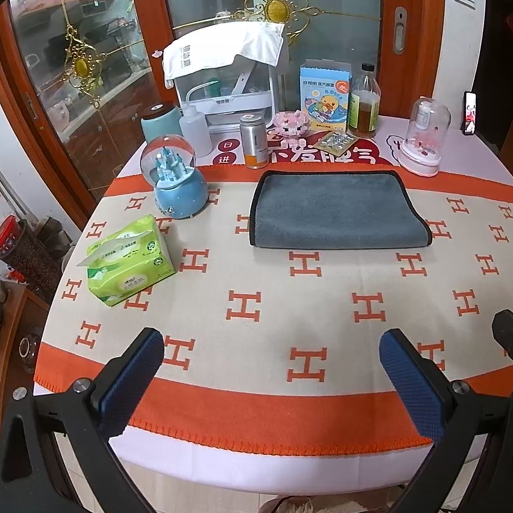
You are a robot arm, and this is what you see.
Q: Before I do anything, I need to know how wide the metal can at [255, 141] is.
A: 5.2 cm.
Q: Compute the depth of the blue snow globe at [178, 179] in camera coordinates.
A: 41.6 cm.
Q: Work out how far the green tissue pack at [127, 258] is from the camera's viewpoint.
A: 34.3 cm.
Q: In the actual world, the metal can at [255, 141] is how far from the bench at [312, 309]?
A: 34.5 cm.
